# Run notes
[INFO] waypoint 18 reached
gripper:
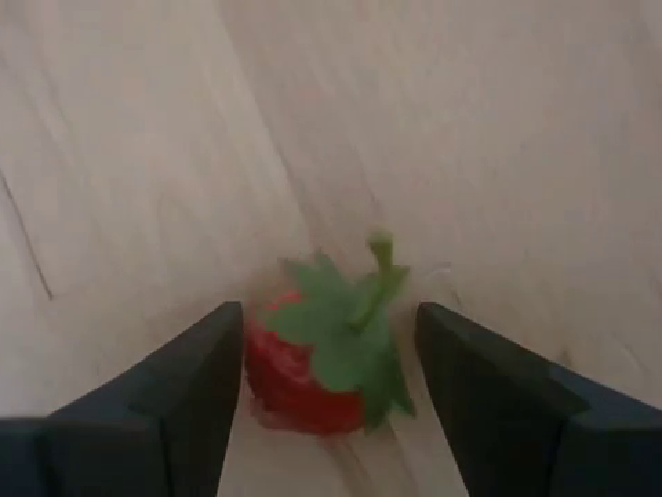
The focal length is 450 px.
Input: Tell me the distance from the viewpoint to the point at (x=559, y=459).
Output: approximately 6.3 centimetres
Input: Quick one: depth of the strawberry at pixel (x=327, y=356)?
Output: approximately 9.5 centimetres
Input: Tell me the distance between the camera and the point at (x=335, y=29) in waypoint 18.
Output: approximately 11.0 centimetres
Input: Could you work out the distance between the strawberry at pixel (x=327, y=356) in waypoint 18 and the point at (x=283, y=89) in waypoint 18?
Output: approximately 6.5 centimetres
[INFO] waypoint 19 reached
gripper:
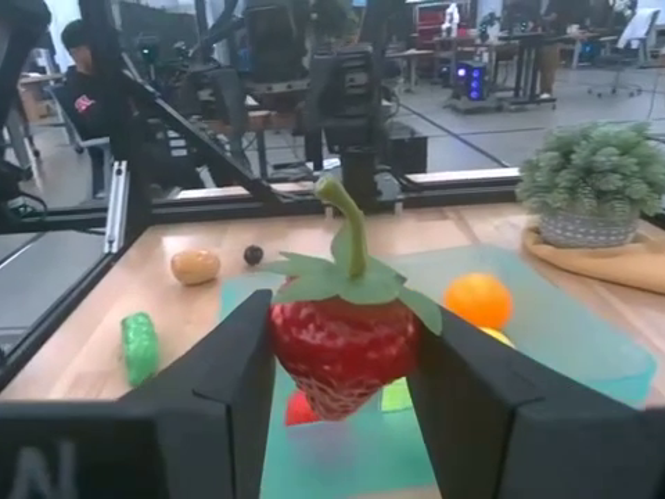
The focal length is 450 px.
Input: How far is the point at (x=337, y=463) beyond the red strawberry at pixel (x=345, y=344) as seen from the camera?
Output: approximately 16.8 centimetres
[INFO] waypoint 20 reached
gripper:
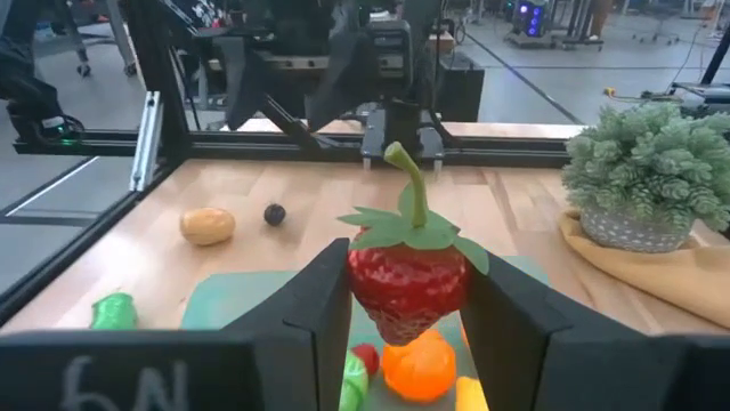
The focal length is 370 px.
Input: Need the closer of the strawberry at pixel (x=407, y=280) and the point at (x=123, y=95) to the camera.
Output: the strawberry at pixel (x=407, y=280)
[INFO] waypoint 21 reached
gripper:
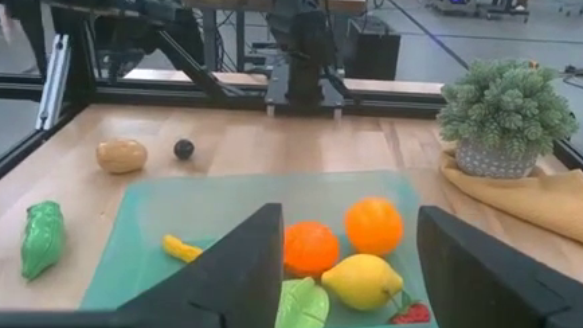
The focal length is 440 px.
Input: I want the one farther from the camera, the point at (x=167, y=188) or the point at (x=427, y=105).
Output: the point at (x=427, y=105)
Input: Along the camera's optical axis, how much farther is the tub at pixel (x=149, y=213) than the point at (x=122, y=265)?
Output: approximately 6.5 centimetres
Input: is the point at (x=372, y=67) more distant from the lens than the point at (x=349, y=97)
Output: yes
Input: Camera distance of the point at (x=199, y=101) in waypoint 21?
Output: approximately 70.7 centimetres
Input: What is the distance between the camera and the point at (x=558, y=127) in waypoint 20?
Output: approximately 67.6 centimetres
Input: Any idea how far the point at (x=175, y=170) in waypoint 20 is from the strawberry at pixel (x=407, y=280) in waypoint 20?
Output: approximately 56.8 centimetres
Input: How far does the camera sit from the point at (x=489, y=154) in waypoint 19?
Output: approximately 369.5 centimetres
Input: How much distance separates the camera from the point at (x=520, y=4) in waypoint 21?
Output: approximately 488.6 centimetres
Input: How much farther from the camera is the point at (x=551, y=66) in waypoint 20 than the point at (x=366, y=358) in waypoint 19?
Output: 396.7 centimetres
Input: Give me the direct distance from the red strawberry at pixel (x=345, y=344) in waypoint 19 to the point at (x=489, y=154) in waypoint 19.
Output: approximately 390.1 centimetres
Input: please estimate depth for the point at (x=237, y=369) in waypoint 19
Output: approximately 6.8 centimetres
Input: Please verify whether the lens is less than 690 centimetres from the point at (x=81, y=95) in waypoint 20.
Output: yes
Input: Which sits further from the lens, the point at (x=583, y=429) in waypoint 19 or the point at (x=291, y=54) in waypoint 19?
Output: the point at (x=291, y=54) in waypoint 19
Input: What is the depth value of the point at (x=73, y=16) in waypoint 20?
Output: approximately 374.6 centimetres
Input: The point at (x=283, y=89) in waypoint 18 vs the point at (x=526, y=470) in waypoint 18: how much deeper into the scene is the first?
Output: approximately 3.7 centimetres
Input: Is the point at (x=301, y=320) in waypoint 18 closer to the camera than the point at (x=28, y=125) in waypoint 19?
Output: yes
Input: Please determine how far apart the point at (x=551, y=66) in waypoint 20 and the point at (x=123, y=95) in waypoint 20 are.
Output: approximately 434.7 centimetres
